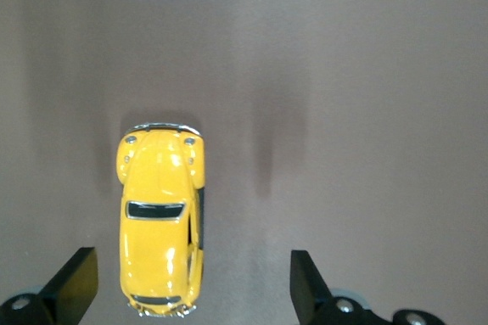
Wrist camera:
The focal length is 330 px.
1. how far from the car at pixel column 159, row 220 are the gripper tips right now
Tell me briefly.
approx 2.8 centimetres
